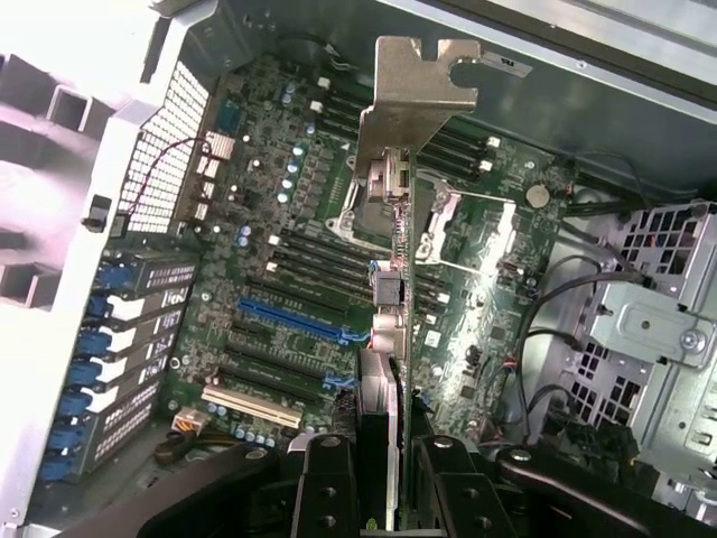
Question: camera to point 112,391 distance pls
Answer: Around 28.6 cm.

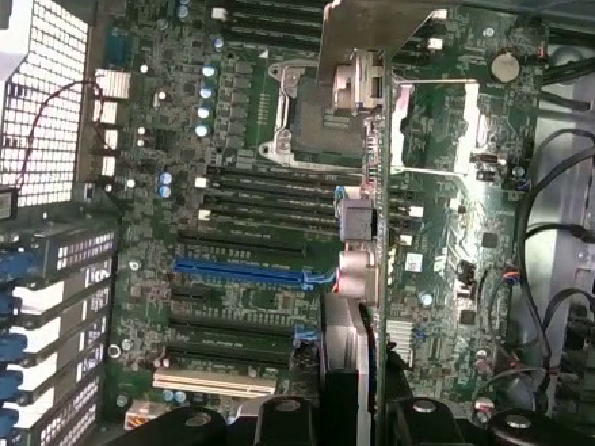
Question: camera to point 187,243 distance pls
Answer: Around 38.1 cm.

